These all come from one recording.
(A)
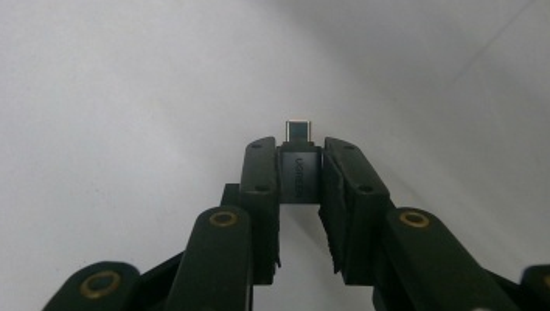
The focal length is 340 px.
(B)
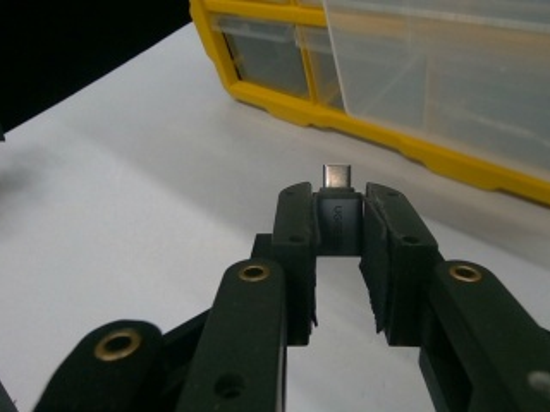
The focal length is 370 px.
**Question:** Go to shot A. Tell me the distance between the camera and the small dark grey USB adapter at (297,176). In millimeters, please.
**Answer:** 97 mm.

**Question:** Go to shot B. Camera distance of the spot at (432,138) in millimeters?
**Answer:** 274 mm.

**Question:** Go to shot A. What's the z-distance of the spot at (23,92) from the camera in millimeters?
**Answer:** 147 mm.

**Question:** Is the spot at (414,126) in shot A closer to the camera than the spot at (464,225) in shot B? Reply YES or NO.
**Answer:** YES.

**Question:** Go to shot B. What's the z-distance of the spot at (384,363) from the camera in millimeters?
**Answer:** 218 mm.

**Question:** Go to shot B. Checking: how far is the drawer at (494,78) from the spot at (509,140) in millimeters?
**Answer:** 44 mm.

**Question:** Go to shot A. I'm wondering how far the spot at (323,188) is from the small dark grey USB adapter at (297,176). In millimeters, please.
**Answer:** 8 mm.

